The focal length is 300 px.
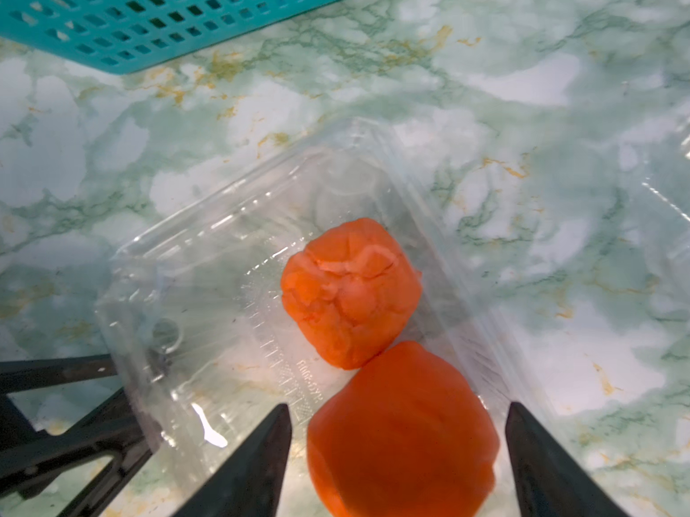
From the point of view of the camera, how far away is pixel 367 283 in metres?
0.136

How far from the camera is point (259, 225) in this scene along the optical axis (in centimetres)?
19.5

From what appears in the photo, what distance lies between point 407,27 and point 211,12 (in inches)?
4.51

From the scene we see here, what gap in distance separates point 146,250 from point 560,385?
25.9cm

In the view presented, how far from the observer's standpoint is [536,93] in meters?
0.165

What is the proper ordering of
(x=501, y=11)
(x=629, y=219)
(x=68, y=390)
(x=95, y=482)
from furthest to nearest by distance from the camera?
(x=68, y=390) → (x=501, y=11) → (x=629, y=219) → (x=95, y=482)

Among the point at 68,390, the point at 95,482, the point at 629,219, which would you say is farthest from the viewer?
the point at 68,390

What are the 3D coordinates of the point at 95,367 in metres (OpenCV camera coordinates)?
(-0.126, 0.052, 0.178)

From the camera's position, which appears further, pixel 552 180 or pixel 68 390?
pixel 68 390

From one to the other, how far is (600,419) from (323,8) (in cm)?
28.6

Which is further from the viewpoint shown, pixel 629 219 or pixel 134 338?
pixel 134 338

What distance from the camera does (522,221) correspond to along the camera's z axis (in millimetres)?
163

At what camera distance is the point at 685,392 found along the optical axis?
0.140 m

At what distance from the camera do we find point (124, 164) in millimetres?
216

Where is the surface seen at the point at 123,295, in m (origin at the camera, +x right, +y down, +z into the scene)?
(-0.135, 0.021, 0.210)

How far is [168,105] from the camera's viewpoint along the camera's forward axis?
8.39 inches

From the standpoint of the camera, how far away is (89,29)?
17.4 centimetres

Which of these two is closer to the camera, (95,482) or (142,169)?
(95,482)

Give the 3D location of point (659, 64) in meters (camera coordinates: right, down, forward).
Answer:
(0.190, -0.110, 0.151)

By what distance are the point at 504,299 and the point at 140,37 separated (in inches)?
9.91

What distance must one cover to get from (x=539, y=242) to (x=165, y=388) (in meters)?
0.237

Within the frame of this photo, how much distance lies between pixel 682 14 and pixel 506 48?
10.9cm

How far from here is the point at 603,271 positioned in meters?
0.152
